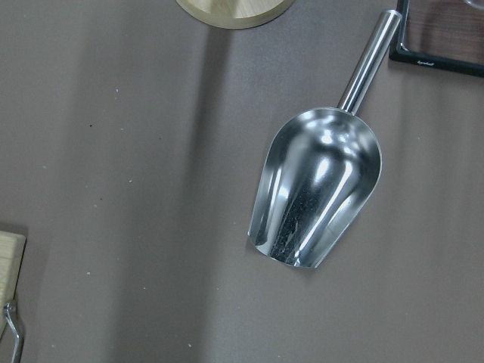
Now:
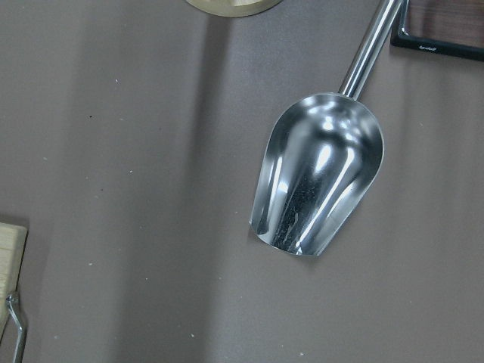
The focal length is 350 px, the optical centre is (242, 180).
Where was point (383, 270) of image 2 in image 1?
[380, 282]
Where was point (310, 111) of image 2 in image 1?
[309, 124]
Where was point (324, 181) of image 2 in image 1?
[323, 194]
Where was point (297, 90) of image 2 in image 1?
[296, 102]
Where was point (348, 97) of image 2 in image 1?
[346, 111]
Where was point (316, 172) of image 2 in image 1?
[314, 184]
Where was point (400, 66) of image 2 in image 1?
[398, 80]
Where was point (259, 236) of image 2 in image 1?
[257, 247]
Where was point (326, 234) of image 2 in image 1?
[324, 246]
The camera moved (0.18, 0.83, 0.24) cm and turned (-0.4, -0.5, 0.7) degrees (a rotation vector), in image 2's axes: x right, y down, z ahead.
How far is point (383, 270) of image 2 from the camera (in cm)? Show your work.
In image 1: (380, 282)
Lens distortion: small
Corrected for the turn = (380, 282) rotated by (0.4, 0.5, -0.7) degrees = (384, 278)
Shift in y = 278 − 270 = 8 px, too small to triangulate
Depth ≈ 33.4 cm
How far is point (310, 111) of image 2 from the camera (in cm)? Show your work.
In image 1: (309, 124)
Lens distortion: small
Corrected for the turn = (309, 124) rotated by (0.4, 0.5, -0.7) degrees = (312, 121)
Shift in y = 121 − 111 = 10 px
Pixels from centre = 121 − 180 = -59 px
Depth = (focal length × move down − pixels from centre × move ahead) ÷ shift = (350 × 0.83 − (-59) × 0.24) ÷ 10 = (290.5 − (-14.16)) ÷ 10 = 304.66 ÷ 10 = 30.5 cm
